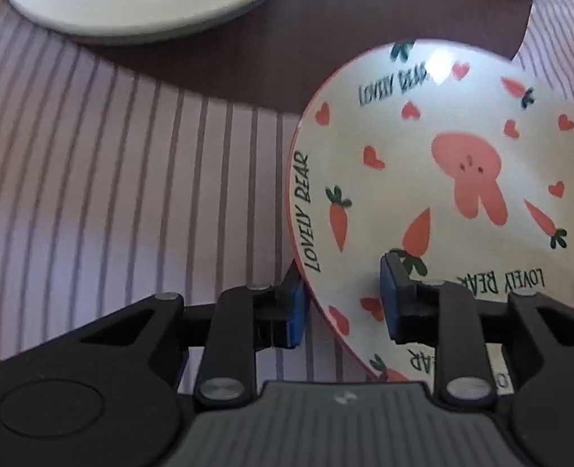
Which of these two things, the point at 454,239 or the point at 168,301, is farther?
the point at 454,239

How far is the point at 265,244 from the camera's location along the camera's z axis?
0.179 meters

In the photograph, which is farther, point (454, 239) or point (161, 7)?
point (161, 7)

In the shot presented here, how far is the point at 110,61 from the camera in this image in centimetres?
19.1

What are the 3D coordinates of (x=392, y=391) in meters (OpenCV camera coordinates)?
(0.016, 0.026, 0.064)

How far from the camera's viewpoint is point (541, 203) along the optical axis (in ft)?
0.645

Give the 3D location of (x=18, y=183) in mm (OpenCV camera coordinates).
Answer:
(-125, -17, 164)

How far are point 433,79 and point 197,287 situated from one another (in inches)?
5.87

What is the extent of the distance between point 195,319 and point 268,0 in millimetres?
201

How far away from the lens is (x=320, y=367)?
0.547ft

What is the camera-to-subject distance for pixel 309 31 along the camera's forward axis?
22.0cm

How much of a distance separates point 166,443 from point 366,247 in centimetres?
12.6

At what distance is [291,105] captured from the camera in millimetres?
203

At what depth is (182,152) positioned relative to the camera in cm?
18.5

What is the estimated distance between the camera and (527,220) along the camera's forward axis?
19.1 cm

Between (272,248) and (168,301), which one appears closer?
(168,301)

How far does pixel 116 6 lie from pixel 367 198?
171 mm
